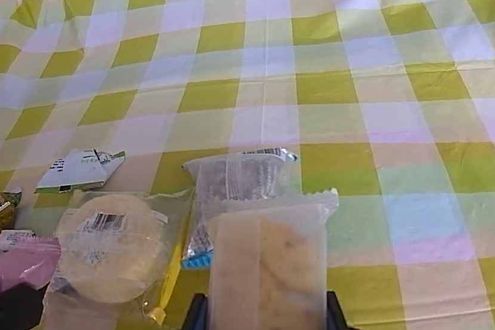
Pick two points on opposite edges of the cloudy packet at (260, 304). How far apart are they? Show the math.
Real span ≈ 3.6 cm
Edges: (209, 303), (325, 306)
Span in the image = √((325 - 209)² + (306 - 303)²) = 116 px
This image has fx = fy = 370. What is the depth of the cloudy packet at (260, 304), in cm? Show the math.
Distance from the camera = focal length × real span / span in the image = 370 × 3.6 / 116 = 11.5 cm
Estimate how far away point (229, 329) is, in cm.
10.5
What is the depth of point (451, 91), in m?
0.308
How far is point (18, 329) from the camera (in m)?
0.115
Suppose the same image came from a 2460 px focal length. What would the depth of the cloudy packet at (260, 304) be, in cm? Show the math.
Distance from the camera = focal length × real span / span in the image = 2460 × 3.6 / 116 = 76.3 cm
